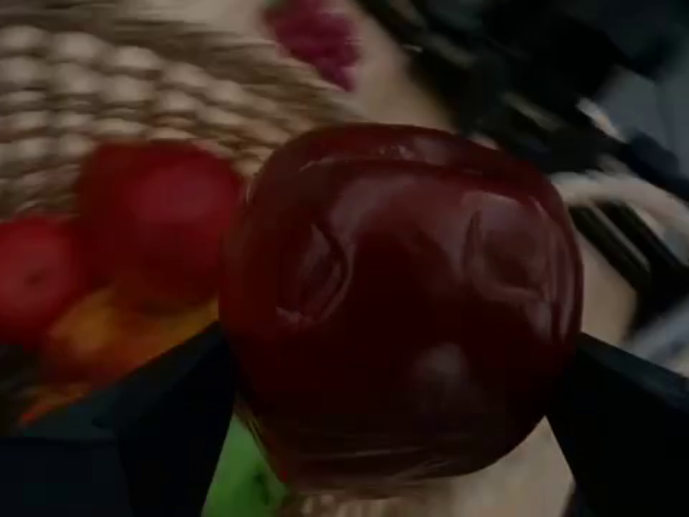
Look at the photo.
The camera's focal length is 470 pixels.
Prompt: In this picture, how far from the camera is the dark red apple seen at (404, 287)?
A: 78 mm
B: 158 mm
C: 111 mm
D: 225 mm
Response: A

Prompt: What is the distance between the camera and point (386, 447)?
A: 90 mm
B: 173 mm
Response: A

Prompt: Report the point-to-point distance between point (128, 92) and the dark red apple seen at (404, 287).
A: 1604 mm
B: 218 mm
C: 824 mm
D: 424 mm
Response: B

Prompt: Checking: how far is point (353, 376) from my camera right now?
A: 44 mm
B: 82 mm
Response: B

Prompt: In terms of distance to the camera, which is greater: point (194, 494) or point (128, 92)?
A: point (128, 92)
B: point (194, 494)
Response: A

Prompt: please estimate depth for point (266, 364)
A: 85 mm
B: 52 mm
C: 137 mm
Response: A

Prompt: What's the camera depth reading for point (445, 339)?
A: 55 mm
B: 81 mm
Response: B

Prompt: So how far away from us is point (373, 359) in this picture?
A: 81 mm
B: 117 mm
Response: A

